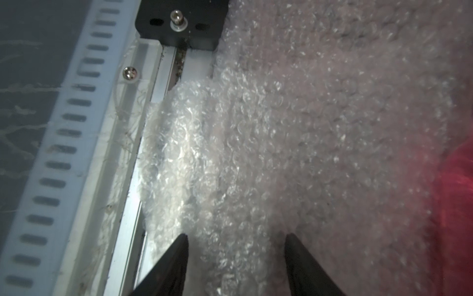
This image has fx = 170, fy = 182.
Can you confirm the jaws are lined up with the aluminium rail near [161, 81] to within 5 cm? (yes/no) no
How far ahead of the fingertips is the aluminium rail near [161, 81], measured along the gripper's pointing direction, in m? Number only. 0.069
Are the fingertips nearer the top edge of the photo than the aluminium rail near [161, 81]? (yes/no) no
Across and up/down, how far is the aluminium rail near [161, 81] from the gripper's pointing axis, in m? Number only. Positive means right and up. (-0.056, 0.074)
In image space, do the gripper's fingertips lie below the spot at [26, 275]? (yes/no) no
